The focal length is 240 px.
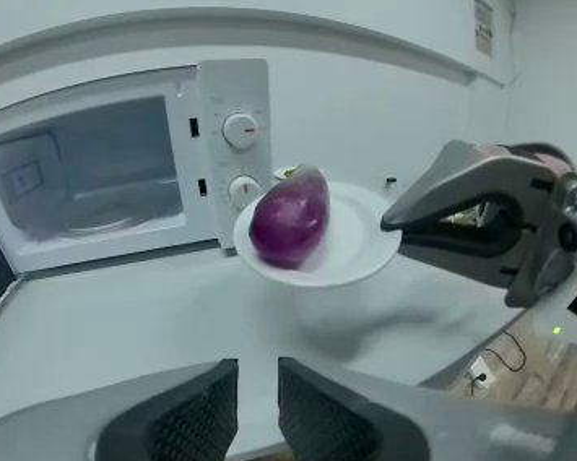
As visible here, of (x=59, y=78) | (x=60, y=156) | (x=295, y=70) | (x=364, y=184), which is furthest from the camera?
(x=364, y=184)

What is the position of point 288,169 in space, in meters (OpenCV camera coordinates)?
(0.002, -0.201, 0.797)

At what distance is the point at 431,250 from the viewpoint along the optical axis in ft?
0.532

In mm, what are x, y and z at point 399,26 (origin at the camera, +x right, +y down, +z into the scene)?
(791, -1403, 1373)

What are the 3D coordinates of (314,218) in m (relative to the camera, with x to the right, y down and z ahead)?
(0.014, -0.007, 0.132)

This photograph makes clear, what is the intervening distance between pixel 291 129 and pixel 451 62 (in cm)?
167.4

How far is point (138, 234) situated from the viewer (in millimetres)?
317

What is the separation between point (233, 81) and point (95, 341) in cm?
32.7

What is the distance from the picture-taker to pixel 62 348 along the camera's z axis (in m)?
0.184

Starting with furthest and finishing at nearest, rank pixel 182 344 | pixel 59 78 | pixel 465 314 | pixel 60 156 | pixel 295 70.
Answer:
pixel 295 70, pixel 59 78, pixel 60 156, pixel 465 314, pixel 182 344

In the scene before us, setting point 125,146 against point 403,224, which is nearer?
point 403,224

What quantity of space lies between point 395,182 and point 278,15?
5.239 ft

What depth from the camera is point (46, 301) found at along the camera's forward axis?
0.240 m

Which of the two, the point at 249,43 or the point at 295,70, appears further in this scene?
the point at 295,70

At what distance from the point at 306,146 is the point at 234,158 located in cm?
140.3

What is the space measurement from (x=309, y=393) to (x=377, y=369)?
158 millimetres

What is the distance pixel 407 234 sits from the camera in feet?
0.533

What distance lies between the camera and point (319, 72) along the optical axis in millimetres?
1411

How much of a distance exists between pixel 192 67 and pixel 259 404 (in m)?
0.357

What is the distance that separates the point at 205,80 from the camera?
23.9 cm

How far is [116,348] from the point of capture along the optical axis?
0.199 m

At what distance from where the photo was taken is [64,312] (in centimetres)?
22.8

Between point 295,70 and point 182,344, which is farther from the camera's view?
point 295,70
